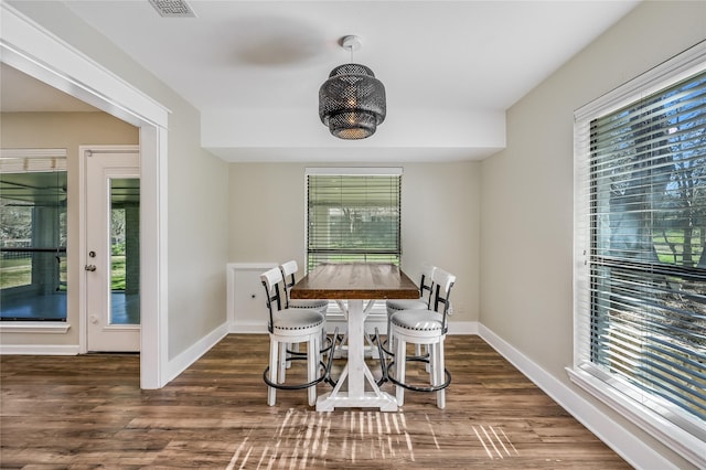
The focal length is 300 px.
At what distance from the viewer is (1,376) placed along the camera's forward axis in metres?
2.70

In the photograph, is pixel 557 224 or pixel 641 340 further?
pixel 557 224

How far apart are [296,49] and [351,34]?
41cm

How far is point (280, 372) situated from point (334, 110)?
211 cm

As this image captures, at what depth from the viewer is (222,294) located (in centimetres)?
375

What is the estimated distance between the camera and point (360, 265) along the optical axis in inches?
135

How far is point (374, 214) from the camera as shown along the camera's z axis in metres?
3.94

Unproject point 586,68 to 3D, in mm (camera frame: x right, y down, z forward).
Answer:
(1568, -1116, 2041)

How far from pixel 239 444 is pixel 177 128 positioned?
8.50ft

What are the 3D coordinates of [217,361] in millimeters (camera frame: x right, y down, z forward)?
(-1346, 1258, 3025)

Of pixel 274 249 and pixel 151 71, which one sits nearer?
pixel 151 71

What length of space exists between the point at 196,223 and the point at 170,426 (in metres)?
1.80

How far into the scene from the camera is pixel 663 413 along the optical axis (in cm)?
156

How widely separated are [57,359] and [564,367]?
15.2ft

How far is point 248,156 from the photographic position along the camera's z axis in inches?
141

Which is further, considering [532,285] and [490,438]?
[532,285]

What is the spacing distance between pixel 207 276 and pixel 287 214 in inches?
46.5

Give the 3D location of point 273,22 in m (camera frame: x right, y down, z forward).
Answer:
(-0.48, -1.27, 1.82)

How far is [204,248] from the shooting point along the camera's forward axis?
10.7 feet

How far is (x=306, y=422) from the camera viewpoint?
208 centimetres

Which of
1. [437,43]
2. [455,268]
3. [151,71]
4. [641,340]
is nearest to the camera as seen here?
[641,340]

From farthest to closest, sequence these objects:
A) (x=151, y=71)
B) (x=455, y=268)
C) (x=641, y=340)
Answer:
(x=455, y=268), (x=151, y=71), (x=641, y=340)

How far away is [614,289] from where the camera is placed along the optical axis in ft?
6.24
